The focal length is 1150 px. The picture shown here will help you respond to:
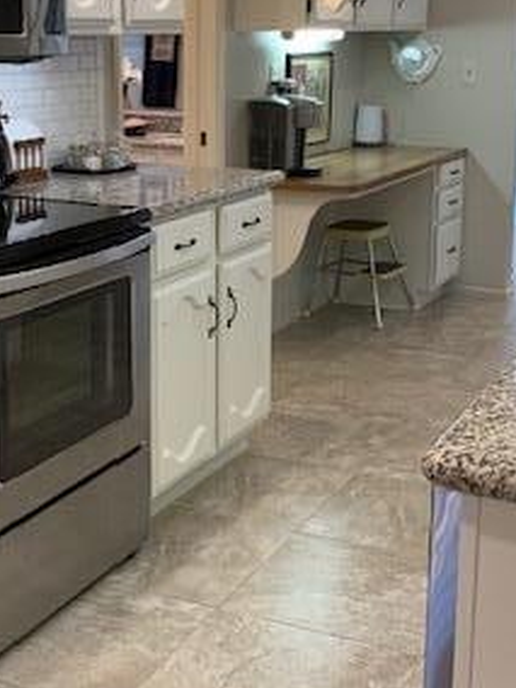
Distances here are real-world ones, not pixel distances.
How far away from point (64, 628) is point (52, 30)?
4.85ft

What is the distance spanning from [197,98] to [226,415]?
1.66 metres

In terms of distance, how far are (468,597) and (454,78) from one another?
5.12 metres

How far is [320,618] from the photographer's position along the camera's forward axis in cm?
281

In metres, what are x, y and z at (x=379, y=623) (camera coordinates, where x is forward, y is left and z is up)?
(2.78, -0.29, -0.66)

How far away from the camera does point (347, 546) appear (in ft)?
10.5

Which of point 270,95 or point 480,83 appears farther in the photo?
point 480,83

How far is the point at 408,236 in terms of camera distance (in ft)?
19.2

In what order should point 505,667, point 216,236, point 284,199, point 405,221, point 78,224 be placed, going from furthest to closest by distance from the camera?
1. point 405,221
2. point 284,199
3. point 216,236
4. point 78,224
5. point 505,667

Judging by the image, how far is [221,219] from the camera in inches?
133

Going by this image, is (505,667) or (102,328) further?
(102,328)

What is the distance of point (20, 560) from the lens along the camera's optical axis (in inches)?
102

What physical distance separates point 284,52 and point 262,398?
2.10 m

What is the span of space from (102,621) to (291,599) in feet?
1.54

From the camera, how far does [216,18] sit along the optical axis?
4.57 m

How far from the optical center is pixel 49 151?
3.56 meters

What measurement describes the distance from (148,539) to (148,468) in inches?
9.2

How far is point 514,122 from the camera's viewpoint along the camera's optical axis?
6.03m

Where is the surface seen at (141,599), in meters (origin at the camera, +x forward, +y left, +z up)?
(2.89, 0.29, -0.63)

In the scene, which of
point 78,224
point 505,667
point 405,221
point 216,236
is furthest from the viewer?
point 405,221

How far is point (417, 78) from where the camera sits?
20.0 feet

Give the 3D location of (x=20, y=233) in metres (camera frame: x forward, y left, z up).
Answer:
(2.50, 0.52, 0.24)

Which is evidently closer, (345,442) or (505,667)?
(505,667)
